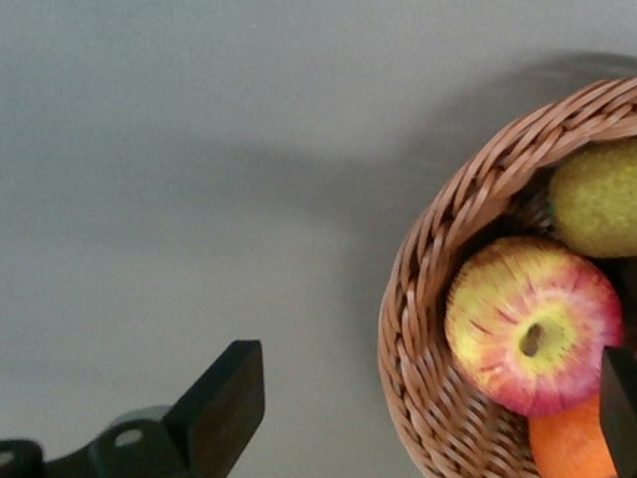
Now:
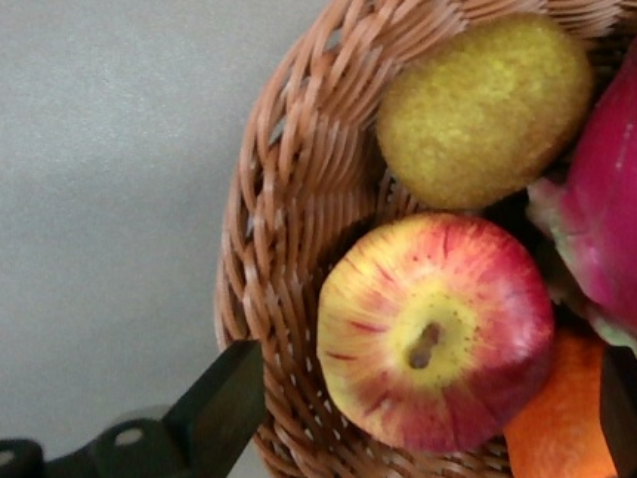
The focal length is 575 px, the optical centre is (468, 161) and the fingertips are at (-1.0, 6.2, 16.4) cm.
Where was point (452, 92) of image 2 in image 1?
[631, 190]
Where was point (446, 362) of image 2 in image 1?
[544, 358]
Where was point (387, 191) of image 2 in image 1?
[530, 207]
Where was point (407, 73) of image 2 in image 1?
[602, 157]
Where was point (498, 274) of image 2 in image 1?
[601, 316]
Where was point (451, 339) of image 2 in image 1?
[549, 342]
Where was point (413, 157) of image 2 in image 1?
[581, 218]
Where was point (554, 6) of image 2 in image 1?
out of view
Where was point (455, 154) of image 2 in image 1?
[613, 231]
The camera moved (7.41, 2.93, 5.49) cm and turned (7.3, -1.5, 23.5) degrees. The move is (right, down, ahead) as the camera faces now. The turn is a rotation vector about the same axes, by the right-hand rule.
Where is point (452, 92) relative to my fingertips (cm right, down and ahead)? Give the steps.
Same point in image 1: (631, 190)
Lens distortion: small
Corrected for the turn = (631, 190) rotated by (-7.3, 1.5, -23.5) degrees = (661, 191)
Disparity in x = 661 - 452 = 209 px
Pixels from centre = 661 - 468 = 193 px
Depth = (focal length · move right - pixels from centre · move ahead) / disparity = (575 · 7.41 - 193 · 5.49) / 209 = (4260.75 - 1059.57) / 209 = 3201.18 / 209 = 15.3 cm
Right of the camera = (x - centre x) · depth / focal length = (452 - 468) · 15.3 / 575 = -0.4 cm
Down from the camera = (y - centre y) · depth / focal length = (92 - 161) · 15.3 / 575 = -1.8 cm
From the fingertips = (right, down, depth) - fingertips = (-0.4, -1.8, 15.3) - (-1.0, 6.2, 16.4) = (0.6, -8.0, -1.1) cm
Would closing now pinch that exact spot? no
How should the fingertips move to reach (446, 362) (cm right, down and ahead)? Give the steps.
Same point in image 1: (544, 358)
Lens distortion: small
Corrected for the turn = (544, 358) rotated by (-7.3, 1.5, -23.5) degrees = (655, 390)
Disparity in x = 655 - 446 = 209 px
Pixels from centre = 655 - 468 = 187 px
Depth = (focal length · move right - pixels from centre · move ahead) / disparity = (575 · 7.41 - 187 · 5.49) / 209 = (4260.75 - 1026.63) / 209 = 3234.12 / 209 = 15.5 cm
Right of the camera = (x - centre x) · depth / focal length = (446 - 468) · 15.5 / 575 = -0.6 cm
Down from the camera = (y - centre y) · depth / focal length = (362 - 161) · 15.5 / 575 = 5.4 cm
From the fingertips = (right, down, depth) - fingertips = (-0.6, 5.4, 15.5) - (-1.0, 6.2, 16.4) = (0.4, -0.8, -0.9) cm
Would closing now pinch that exact spot? yes
